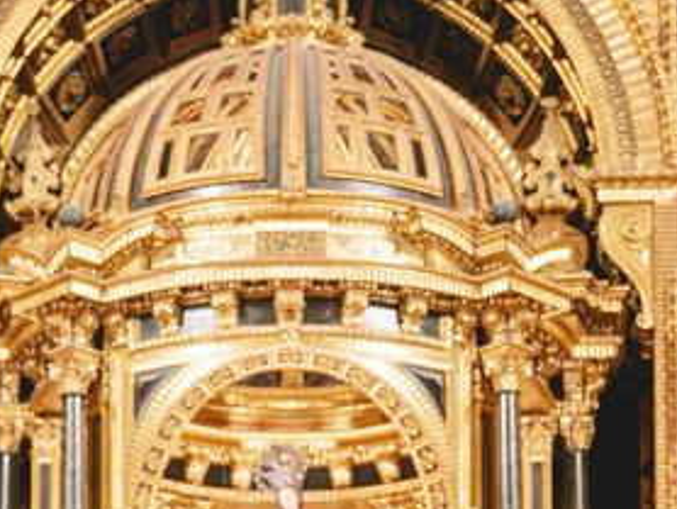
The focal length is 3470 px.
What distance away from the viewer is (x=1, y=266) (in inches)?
774

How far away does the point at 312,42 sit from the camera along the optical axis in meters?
20.2

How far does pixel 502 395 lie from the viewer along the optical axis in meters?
18.9

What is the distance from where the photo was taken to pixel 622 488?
2040cm

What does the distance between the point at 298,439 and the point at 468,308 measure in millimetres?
1715

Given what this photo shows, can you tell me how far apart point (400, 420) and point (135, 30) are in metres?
3.66

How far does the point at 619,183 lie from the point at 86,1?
3.44 metres

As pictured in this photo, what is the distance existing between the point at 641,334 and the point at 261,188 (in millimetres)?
2404

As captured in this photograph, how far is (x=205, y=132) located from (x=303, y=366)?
1.56m

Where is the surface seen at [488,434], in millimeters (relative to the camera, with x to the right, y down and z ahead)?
(820, 986, 19008)

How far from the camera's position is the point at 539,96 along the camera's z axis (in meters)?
21.0

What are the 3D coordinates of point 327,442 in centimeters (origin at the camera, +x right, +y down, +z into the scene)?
(-6, 109, 2024)

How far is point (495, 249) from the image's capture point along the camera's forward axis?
19088 millimetres

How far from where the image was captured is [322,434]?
66.4 ft

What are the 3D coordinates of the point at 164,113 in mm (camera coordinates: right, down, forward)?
(-995, -807, 19884)

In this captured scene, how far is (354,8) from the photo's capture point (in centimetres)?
2146

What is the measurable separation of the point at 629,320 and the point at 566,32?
1766mm

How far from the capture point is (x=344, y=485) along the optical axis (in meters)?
20.3
